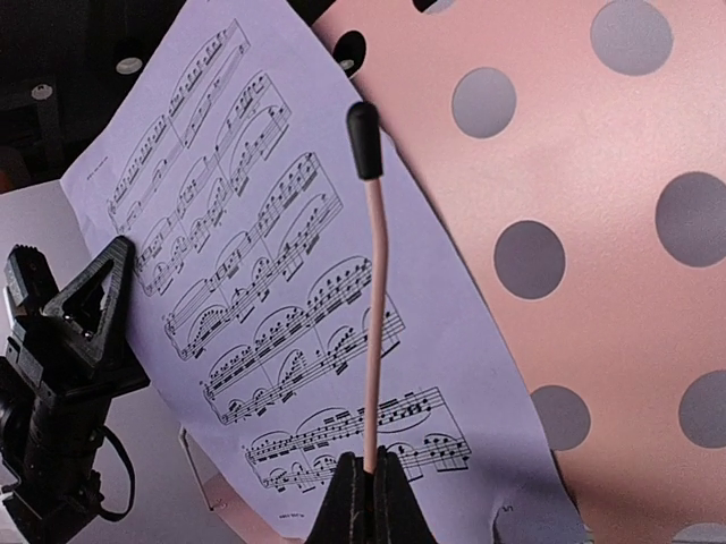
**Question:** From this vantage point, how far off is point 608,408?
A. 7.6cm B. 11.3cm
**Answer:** A

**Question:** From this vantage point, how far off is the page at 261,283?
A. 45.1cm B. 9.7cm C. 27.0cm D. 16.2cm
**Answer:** D

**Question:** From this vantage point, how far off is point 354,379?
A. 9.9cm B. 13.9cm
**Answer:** B

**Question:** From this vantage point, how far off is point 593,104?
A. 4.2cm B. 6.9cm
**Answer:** B

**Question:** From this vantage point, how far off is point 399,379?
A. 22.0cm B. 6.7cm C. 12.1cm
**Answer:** C

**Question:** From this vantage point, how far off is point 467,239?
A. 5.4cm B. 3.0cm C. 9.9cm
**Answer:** C

